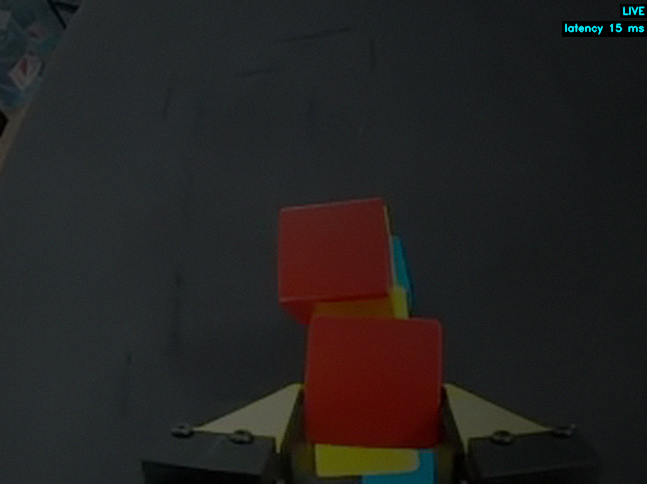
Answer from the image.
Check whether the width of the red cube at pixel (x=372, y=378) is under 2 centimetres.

no

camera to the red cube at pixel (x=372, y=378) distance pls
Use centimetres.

9.5

